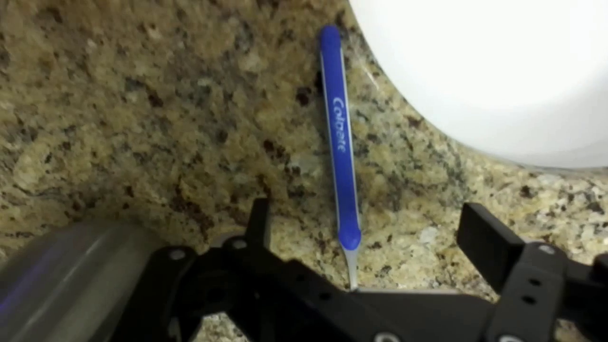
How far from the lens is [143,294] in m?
0.09

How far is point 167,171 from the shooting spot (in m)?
0.18

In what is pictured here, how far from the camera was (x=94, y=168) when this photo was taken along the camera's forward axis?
0.607 ft

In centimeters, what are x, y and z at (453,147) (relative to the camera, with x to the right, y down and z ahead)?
(7.5, -1.3, 17.4)

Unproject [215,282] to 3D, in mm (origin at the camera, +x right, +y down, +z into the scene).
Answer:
(-28, 35, 110)

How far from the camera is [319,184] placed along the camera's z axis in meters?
0.18

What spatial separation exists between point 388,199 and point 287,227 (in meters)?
0.06

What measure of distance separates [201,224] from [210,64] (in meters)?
0.09

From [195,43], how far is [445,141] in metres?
0.13

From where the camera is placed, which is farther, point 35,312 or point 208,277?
point 35,312

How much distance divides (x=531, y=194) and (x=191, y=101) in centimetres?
18.1

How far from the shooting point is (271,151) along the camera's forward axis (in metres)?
0.18

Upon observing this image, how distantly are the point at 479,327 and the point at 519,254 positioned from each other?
0.05 m

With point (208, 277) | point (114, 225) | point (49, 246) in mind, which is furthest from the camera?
point (114, 225)

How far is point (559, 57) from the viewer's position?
0.514ft

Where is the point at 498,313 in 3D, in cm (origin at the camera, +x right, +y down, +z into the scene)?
(4.3, 3.1, 7.7)

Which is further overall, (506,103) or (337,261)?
(337,261)

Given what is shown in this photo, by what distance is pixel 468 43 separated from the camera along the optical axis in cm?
15.6

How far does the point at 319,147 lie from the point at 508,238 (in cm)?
9.0

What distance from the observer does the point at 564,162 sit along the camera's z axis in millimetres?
177

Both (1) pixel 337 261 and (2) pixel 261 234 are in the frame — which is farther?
(1) pixel 337 261

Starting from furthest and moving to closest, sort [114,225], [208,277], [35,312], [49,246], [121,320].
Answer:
[114,225], [49,246], [35,312], [208,277], [121,320]

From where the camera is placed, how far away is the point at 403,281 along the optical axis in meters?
0.21
